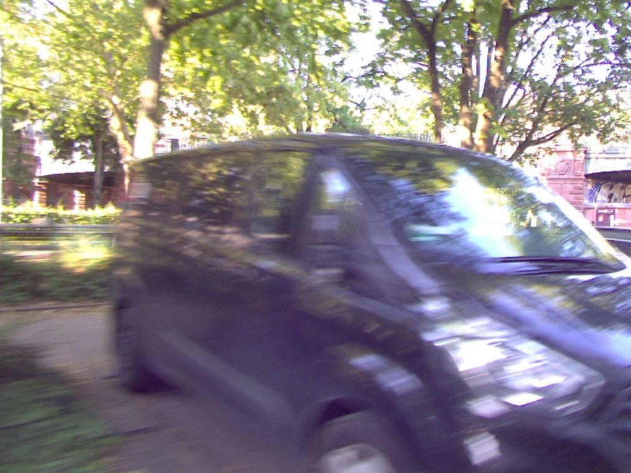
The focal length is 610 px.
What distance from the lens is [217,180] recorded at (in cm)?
402

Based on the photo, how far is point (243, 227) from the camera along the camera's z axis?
11.8 feet

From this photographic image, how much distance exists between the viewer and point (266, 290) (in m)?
3.21

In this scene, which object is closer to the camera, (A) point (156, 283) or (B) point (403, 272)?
(B) point (403, 272)

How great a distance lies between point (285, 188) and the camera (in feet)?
11.8

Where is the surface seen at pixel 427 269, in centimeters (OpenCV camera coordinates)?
(45, 13, 239)

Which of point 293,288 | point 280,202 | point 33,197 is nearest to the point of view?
point 293,288

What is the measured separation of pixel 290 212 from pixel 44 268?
712 centimetres

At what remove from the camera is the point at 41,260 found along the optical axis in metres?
10.8

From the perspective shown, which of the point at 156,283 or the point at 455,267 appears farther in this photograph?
the point at 156,283

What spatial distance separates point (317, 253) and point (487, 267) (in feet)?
2.45

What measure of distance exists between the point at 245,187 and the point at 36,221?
12.3 meters

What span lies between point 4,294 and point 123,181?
4.02m

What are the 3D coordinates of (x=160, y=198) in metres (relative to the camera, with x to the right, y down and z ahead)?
(-1.14, -0.28, 4.80)

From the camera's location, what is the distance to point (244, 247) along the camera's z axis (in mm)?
3496

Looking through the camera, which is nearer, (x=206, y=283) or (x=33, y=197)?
(x=206, y=283)

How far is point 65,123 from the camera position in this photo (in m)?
34.2

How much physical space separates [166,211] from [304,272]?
6.90ft

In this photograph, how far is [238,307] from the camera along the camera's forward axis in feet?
11.6

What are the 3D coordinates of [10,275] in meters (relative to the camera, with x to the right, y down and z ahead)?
(-4.22, 0.52, 9.23)

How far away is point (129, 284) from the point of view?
5.20 meters

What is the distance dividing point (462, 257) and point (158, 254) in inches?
104

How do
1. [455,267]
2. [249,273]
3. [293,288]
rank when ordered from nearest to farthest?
[455,267]
[293,288]
[249,273]
